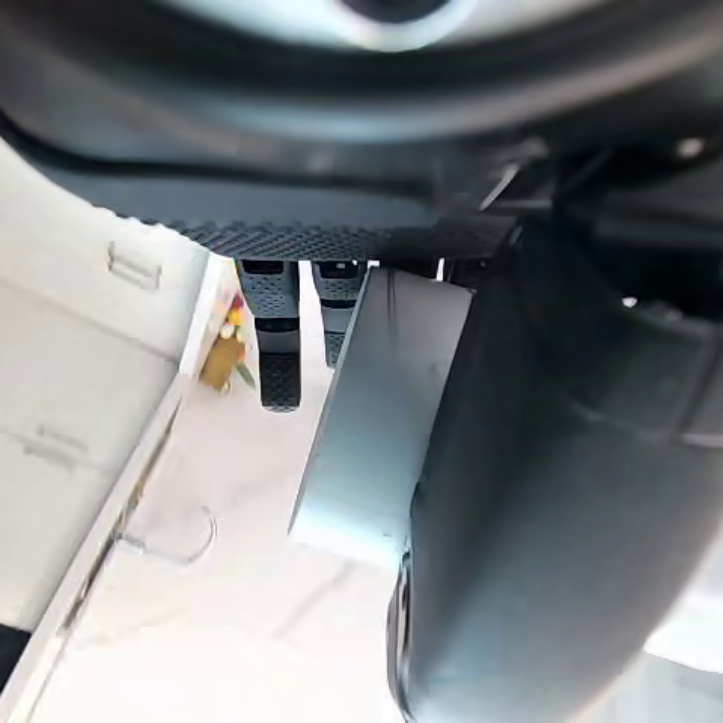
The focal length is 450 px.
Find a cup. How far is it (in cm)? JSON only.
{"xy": [378, 408], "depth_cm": 8.7}
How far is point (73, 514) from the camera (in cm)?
113.0
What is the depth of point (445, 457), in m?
0.067
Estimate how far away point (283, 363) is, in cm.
16.7
